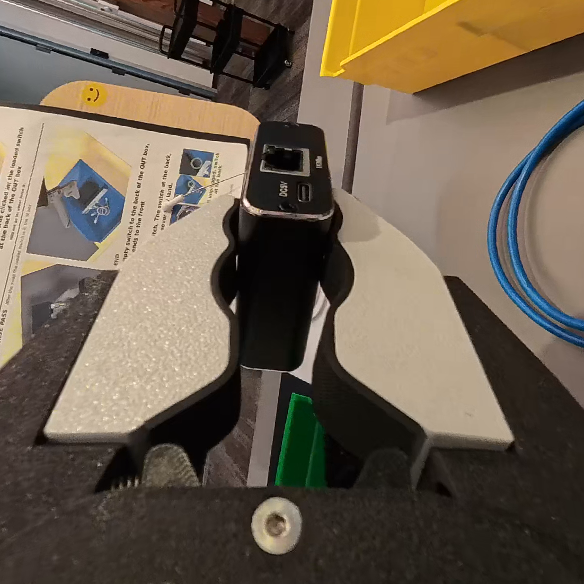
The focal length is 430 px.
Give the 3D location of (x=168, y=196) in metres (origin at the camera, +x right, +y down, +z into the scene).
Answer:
(-0.123, -0.097, 0.409)

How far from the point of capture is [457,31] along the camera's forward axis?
0.276 m

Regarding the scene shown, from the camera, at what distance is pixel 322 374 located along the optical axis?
0.080m

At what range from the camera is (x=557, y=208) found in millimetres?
283

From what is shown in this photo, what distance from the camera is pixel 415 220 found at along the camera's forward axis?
0.401 meters

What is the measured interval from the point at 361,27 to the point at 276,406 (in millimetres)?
471

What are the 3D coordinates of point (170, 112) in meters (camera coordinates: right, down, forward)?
(-0.125, -0.186, 0.409)

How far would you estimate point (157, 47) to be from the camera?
4.008 metres

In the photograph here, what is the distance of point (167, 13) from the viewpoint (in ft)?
8.371

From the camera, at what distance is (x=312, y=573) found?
0.168ft

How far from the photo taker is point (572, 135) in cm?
27.6

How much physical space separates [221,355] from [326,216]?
4.0 cm

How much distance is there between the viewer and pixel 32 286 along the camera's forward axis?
1.299ft

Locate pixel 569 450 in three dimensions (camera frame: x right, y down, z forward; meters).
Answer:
(0.040, 0.022, 0.067)
